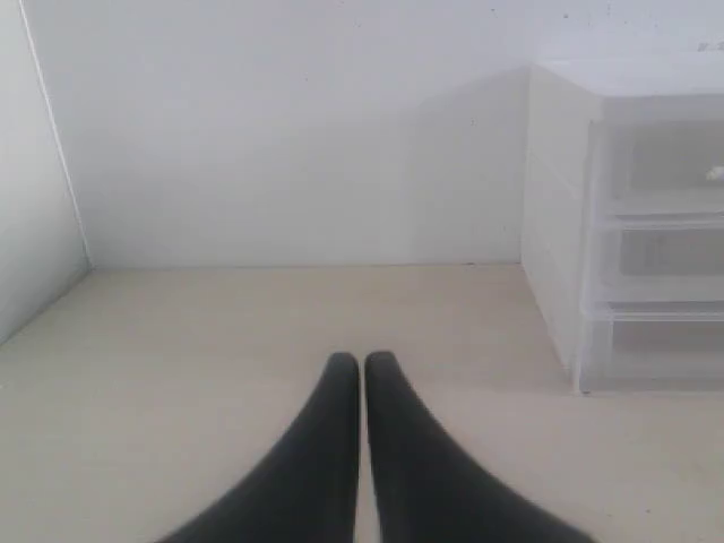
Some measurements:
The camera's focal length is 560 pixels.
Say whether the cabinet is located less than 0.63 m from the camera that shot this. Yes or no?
yes

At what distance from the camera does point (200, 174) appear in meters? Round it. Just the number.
0.69

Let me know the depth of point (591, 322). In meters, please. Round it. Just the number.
0.43

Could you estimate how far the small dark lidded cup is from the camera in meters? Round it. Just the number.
small dark lidded cup not found

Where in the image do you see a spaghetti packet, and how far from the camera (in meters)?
spaghetti packet not visible

